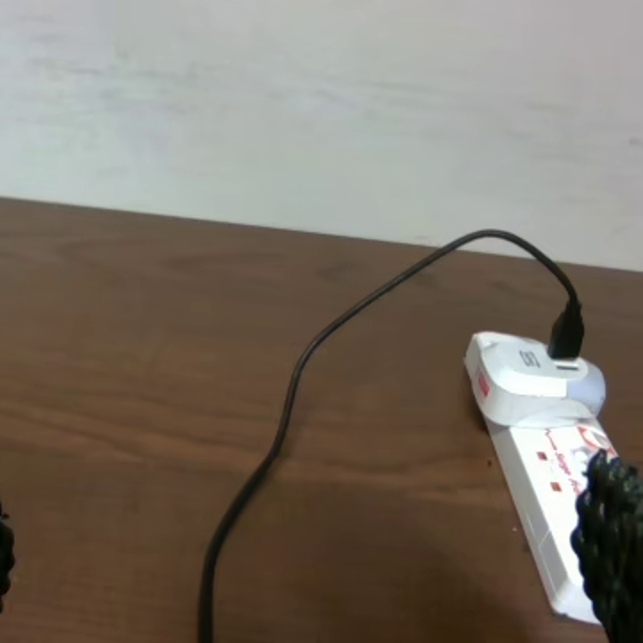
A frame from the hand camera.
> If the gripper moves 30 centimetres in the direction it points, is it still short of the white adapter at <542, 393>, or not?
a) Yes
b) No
b
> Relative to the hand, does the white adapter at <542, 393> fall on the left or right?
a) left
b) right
b
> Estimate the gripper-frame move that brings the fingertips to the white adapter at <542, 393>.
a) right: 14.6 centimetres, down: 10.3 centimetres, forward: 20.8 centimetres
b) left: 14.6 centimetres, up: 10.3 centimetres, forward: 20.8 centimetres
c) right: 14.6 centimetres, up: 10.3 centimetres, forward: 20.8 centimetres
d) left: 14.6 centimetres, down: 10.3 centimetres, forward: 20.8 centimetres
a
